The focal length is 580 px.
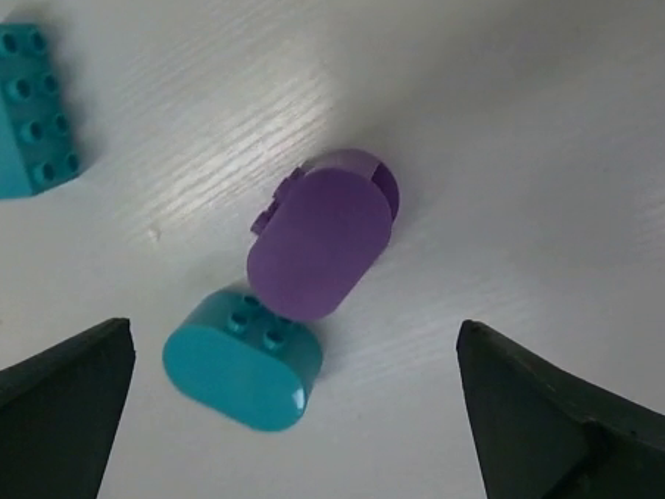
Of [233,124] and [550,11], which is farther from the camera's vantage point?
[233,124]

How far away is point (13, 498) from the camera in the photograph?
0.091 meters

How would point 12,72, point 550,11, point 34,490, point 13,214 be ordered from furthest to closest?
point 13,214, point 12,72, point 550,11, point 34,490

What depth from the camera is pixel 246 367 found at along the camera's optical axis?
228 millimetres

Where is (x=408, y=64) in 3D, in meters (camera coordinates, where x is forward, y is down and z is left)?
(0.206, -0.065, -0.027)

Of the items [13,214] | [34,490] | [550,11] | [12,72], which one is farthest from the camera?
[13,214]

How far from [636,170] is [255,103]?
140 mm

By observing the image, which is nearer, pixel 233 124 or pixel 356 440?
pixel 233 124

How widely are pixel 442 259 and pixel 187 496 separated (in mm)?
191

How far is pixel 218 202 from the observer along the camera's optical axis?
23.9cm

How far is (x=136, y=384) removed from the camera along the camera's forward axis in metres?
0.282

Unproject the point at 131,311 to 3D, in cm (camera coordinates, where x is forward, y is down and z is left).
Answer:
(26.7, 2.9, 9.4)

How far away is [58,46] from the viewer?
228 millimetres

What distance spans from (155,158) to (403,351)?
0.433 feet

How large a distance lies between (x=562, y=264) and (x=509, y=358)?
0.391ft

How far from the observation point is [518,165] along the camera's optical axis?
211 millimetres

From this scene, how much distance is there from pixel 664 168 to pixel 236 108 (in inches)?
6.13

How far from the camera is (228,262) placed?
248mm

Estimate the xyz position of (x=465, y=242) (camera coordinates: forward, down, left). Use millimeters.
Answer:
(225, -3, -51)

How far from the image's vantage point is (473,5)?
0.195 m

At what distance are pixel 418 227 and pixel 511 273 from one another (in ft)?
0.131

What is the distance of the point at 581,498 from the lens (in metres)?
0.080

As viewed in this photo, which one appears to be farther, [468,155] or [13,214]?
[13,214]
